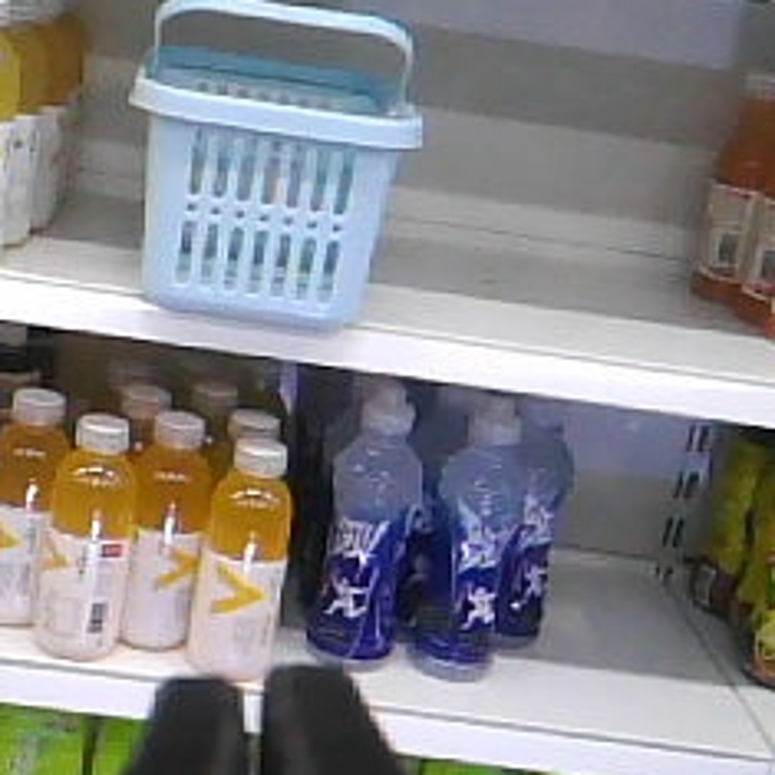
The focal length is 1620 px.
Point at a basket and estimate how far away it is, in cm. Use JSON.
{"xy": [265, 163], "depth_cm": 95.9}
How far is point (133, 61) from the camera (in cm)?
131.2
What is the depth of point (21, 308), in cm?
100.9
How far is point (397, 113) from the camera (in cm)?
100.5
